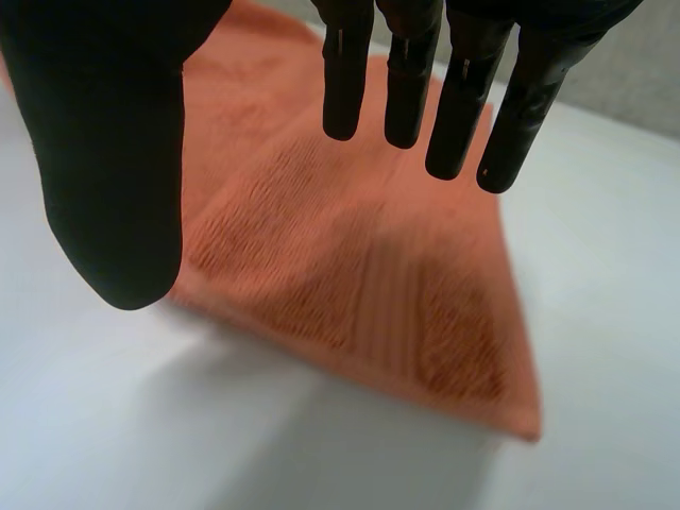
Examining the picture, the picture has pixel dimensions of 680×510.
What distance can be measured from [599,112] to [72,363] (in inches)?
27.74

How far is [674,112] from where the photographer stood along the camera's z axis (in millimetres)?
562

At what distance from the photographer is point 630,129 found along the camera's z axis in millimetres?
559

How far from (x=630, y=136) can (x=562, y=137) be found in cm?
10.7

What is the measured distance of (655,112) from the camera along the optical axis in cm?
57.3

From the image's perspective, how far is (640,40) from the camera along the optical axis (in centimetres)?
55.2

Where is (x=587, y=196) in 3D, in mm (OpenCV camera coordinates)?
(253, -56, 420)

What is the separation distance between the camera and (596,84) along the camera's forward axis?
1.957ft

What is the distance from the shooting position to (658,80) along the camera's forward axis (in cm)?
55.8

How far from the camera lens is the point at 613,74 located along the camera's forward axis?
58.1 centimetres

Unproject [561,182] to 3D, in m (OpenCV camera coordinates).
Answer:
(0.235, -0.072, 0.434)

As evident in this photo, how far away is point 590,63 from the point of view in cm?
59.1

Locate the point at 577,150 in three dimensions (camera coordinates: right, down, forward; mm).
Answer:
(286, -120, 493)

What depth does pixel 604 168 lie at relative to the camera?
46.5 cm
